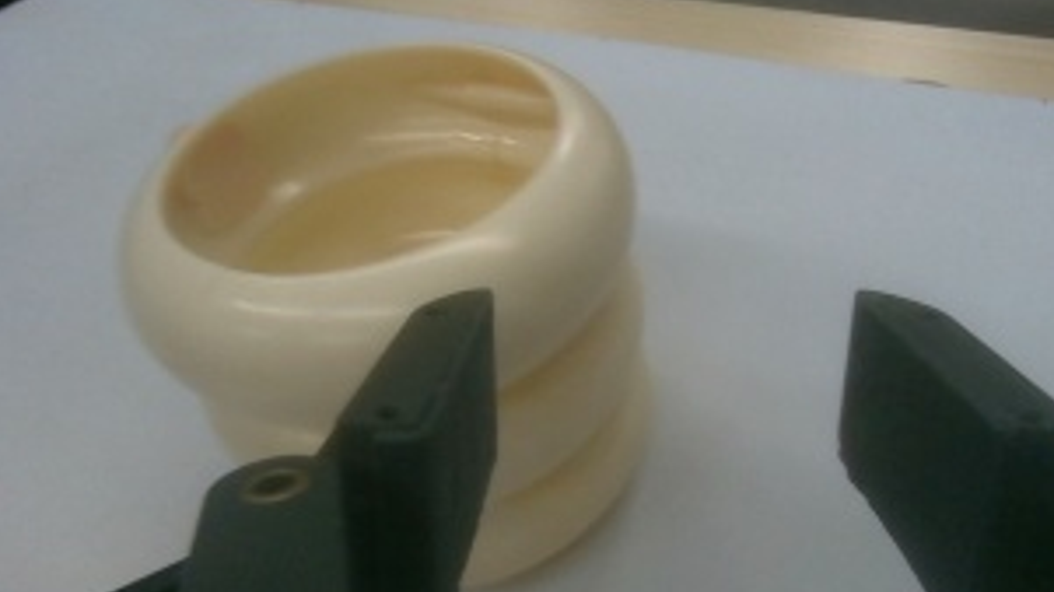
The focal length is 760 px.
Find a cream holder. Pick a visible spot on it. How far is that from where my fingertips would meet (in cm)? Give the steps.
Where the fingertips would meet: pixel (660, 352), depth ~ 11.2 cm
Cream holder: pixel (407, 176), depth ~ 18.9 cm
Forward = object depth - fingertip depth = 18.9 - 11.2 = 7.7 cm
Right of the fingertips ~ -5.6 cm
Down from the fingertips ~ -3.8 cm
Straight-line distance = sqrt(forward**2 + right**2 + down**2) = sqrt(7.7**2 + (-5.6)**2 + (-3.8)**2) = 10.3 cm
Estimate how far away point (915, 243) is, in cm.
26.1
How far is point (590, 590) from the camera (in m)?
0.184
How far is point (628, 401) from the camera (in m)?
0.185
